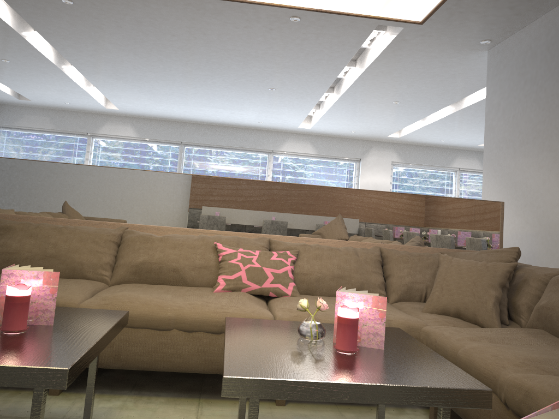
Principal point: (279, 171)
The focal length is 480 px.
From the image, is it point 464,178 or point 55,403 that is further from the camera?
point 464,178

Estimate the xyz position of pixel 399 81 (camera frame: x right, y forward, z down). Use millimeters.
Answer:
(1407, 5642, -1059)

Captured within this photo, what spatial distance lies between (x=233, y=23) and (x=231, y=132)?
513cm

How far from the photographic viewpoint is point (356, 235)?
2.95 metres

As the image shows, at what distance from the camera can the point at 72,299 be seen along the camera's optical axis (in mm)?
1971

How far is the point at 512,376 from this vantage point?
1.42 meters

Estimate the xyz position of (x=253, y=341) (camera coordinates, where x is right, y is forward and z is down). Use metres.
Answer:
(-0.08, 1.44, 0.51)

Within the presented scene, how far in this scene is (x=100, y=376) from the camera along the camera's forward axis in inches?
87.1

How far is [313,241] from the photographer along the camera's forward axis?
9.56 feet

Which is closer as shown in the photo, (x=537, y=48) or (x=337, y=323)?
(x=337, y=323)

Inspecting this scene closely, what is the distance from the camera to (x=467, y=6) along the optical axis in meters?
3.66

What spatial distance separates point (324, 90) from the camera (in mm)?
6326

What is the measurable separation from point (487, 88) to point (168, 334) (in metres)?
3.71

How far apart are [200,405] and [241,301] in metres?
0.45

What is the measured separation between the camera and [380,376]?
1.21 metres

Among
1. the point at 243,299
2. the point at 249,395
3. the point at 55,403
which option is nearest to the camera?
the point at 249,395

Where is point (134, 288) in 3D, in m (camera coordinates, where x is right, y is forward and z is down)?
(-0.70, 2.33, 0.56)

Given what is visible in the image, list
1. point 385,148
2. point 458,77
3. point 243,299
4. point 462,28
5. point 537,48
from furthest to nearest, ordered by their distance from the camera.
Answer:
point 385,148
point 458,77
point 462,28
point 537,48
point 243,299

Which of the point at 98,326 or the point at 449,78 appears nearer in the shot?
the point at 98,326

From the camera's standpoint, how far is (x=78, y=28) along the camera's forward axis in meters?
4.78

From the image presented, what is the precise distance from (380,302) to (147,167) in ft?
27.5

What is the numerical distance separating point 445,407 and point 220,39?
13.7 feet

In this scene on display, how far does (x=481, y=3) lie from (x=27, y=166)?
10.8 feet
